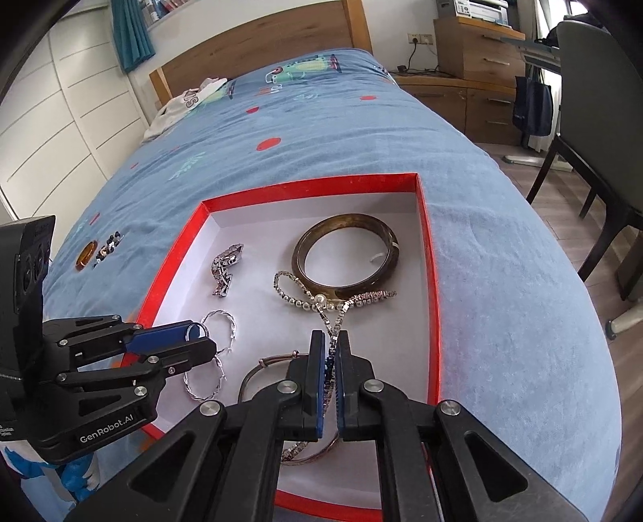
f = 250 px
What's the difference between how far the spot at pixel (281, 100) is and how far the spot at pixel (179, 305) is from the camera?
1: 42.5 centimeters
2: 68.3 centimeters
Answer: 1
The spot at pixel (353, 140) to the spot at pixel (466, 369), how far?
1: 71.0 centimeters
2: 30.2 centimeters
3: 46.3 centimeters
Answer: 2
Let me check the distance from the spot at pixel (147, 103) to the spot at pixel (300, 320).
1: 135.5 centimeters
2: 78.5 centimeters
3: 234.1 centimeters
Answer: 3
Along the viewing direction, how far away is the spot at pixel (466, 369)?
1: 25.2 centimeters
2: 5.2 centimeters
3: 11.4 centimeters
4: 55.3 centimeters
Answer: 3
